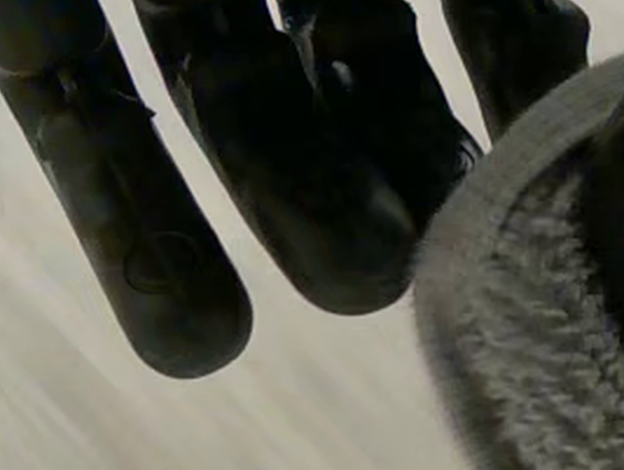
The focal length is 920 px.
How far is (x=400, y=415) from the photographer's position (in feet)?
1.956

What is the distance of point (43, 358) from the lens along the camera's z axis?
564 millimetres

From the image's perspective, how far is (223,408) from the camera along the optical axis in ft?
1.876

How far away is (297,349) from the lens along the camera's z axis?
0.605m

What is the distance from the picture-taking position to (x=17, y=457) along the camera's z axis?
531 millimetres

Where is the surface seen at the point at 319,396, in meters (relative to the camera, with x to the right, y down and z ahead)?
(0.005, 0.104, 0.591)

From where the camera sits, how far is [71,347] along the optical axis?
1.876ft

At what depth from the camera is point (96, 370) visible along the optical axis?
1.861 ft

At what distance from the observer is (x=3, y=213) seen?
60.2cm

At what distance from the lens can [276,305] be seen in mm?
618
